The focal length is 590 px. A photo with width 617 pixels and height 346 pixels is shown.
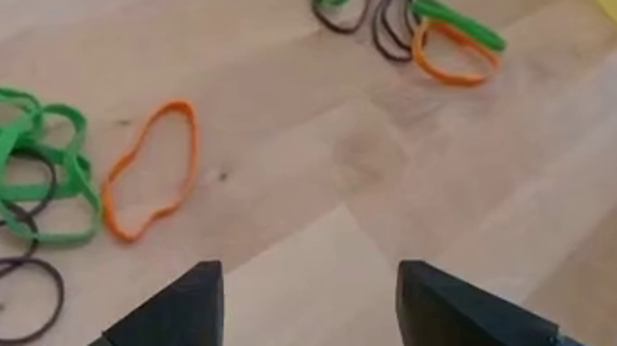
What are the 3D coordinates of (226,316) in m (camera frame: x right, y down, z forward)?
(-0.034, 0.059, 0.238)

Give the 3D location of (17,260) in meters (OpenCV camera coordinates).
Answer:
(-0.109, 0.033, 0.209)

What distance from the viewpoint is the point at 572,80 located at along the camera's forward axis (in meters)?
0.440

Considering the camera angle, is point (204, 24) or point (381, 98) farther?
point (381, 98)

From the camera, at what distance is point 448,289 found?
9.3 cm

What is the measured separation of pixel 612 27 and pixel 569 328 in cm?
29.6

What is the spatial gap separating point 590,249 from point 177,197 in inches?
9.75

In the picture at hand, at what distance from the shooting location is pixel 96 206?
0.233m

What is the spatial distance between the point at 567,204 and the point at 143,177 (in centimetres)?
25.6

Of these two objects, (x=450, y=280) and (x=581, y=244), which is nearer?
(x=450, y=280)

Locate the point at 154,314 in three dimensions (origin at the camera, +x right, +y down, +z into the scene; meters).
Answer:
(-0.022, 0.020, 0.079)

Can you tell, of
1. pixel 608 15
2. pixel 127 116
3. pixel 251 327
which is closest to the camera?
pixel 251 327

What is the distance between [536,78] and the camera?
0.421 meters

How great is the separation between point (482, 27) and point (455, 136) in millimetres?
96

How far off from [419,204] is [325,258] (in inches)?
2.73

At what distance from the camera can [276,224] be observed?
27.0cm

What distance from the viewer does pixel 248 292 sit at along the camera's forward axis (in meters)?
0.247

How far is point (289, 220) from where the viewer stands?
0.901 ft

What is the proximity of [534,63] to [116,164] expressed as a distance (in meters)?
0.311

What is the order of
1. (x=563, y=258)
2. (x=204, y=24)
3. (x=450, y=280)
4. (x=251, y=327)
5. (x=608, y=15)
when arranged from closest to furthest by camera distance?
(x=450, y=280) < (x=251, y=327) < (x=204, y=24) < (x=563, y=258) < (x=608, y=15)

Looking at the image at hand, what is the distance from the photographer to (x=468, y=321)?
0.081 m

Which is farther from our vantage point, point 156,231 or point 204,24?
point 204,24

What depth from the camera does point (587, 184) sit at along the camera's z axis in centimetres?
38.6
